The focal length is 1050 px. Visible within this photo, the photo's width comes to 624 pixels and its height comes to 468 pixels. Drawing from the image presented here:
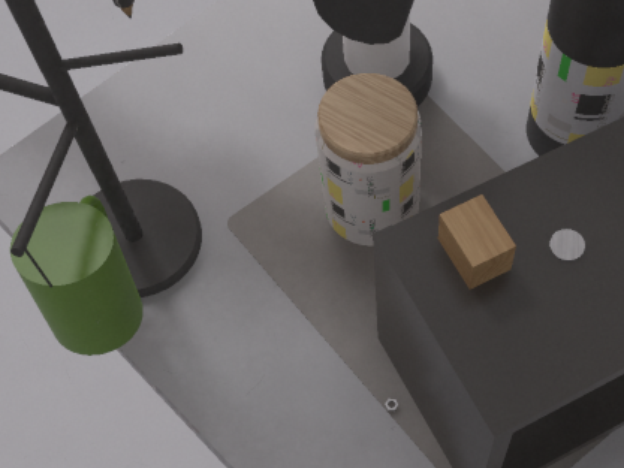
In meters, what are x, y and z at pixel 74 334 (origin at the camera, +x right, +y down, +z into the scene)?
(-0.183, 0.078, 0.829)

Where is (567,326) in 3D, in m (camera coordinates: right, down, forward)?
(0.173, 0.062, 0.693)

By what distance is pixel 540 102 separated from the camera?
92.4 cm

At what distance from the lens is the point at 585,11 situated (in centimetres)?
79.0

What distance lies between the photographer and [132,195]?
97.7 cm

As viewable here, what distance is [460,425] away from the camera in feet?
2.44

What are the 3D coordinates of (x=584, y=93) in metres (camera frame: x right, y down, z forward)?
(0.228, -0.119, 0.870)

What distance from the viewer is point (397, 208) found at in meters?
0.90

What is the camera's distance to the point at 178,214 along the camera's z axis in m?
0.96

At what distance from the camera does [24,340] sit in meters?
1.96

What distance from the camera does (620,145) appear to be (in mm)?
758

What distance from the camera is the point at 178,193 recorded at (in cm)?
97.5
